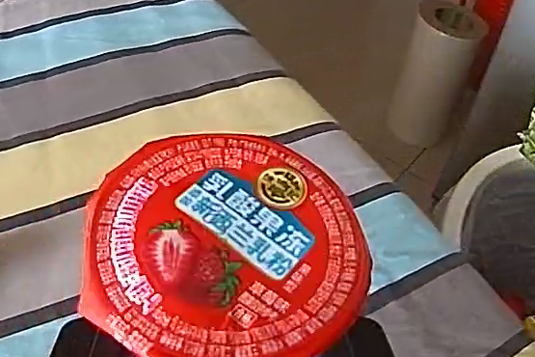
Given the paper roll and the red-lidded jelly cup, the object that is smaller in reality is the red-lidded jelly cup.
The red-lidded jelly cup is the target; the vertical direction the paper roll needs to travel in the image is down.
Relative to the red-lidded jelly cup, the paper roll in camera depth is farther.
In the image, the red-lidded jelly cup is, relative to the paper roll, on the left.
